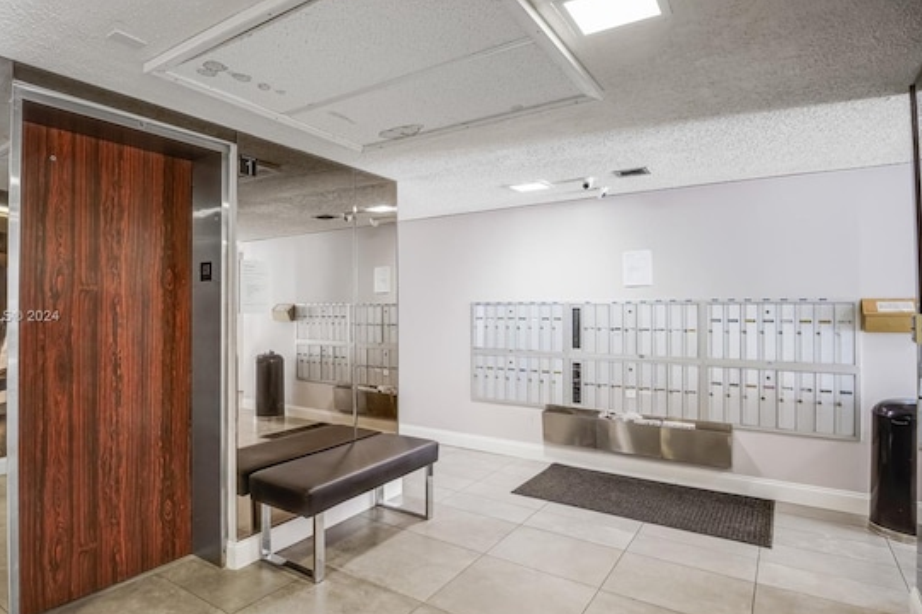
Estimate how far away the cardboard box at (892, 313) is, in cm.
363.7
